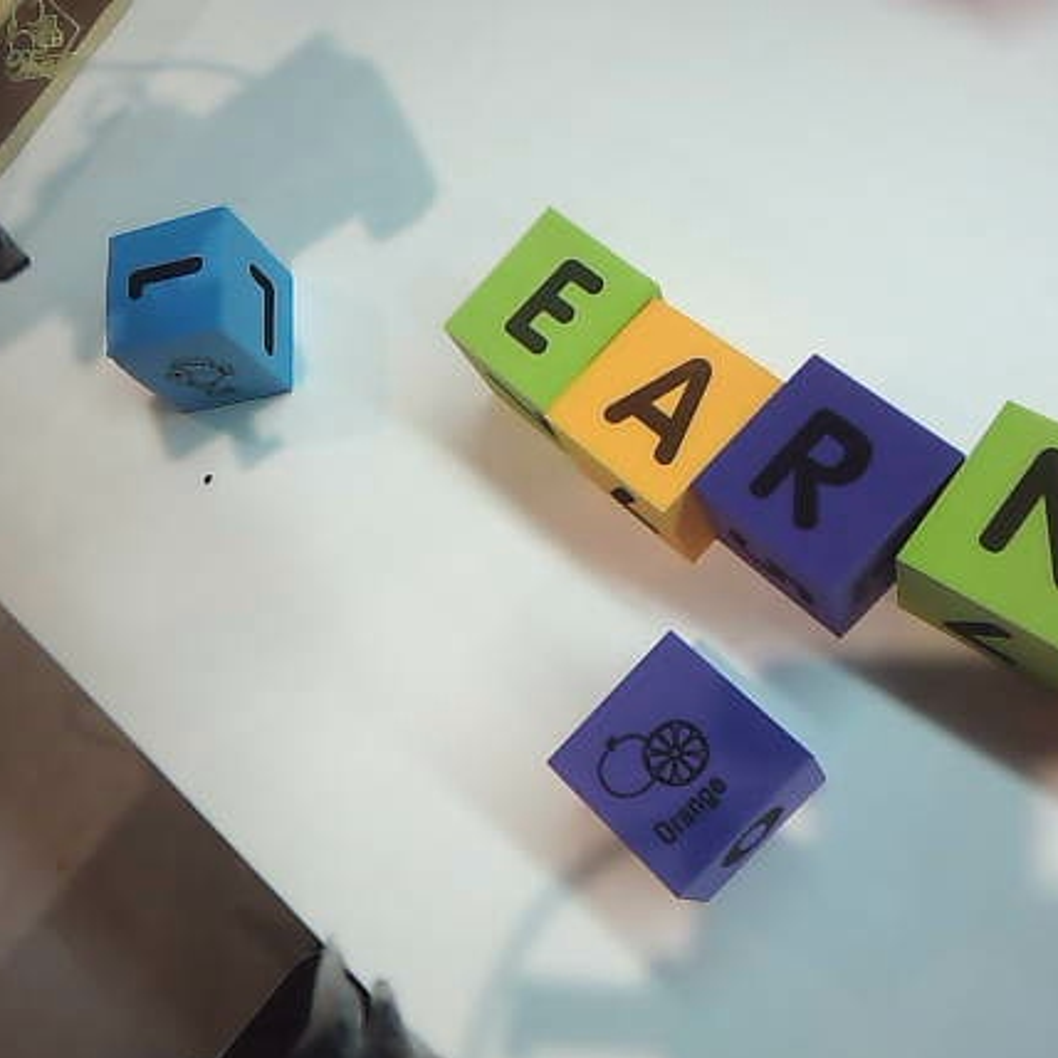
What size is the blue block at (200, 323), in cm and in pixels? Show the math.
Real size ~ 7.7 cm
Edges: (200, 213), (200, 409)
Size in pixels = 409 - 213 = 196 px
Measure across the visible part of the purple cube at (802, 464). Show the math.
Real size ~ 5.4 cm
Edges: (749, 420), (899, 545)
Size in pixels = sqrt((899 - 749)**2 + (545 - 420)**2) = 195 px
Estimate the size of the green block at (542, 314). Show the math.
Real size ~ 5.5 cm
Edges: (484, 377), (605, 249)
Size in pixels = sqrt((605 - 484)**2 + (377 - 249)**2) = 176 px
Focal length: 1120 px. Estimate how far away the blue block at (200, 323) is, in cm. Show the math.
Distance = focal length * real size / size in pixels = 1120 * 7.7 / 196 = 44.0 cm
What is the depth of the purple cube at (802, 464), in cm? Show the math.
Distance = focal length * real size / size in pixels = 1120 * 5.4 / 195 = 31.0 cm
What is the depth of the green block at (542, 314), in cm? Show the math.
Distance = focal length * real size / size in pixels = 1120 * 5.5 / 176 = 35.0 cm
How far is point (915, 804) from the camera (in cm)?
33.3
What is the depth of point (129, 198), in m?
0.515
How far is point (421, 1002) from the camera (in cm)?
37.1
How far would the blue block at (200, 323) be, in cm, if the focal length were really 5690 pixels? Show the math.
Distance = focal length * real size / size in pixels = 5690 * 7.7 / 196 = 223.5 cm
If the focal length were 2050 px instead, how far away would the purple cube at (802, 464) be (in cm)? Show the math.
Distance = focal length * real size / size in pixels = 2050 * 5.4 / 195 = 56.8 cm
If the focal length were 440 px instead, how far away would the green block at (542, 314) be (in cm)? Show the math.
Distance = focal length * real size / size in pixels = 440 * 5.5 / 176 = 13.8 cm
